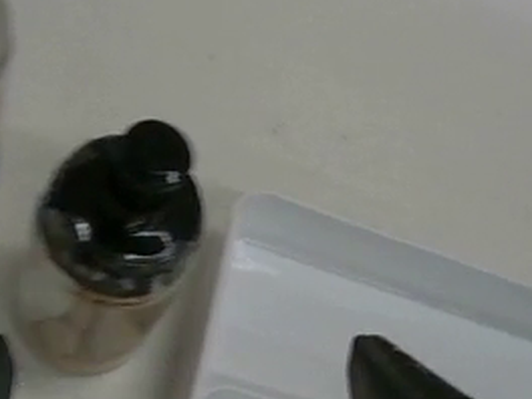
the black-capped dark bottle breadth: 5.8 cm
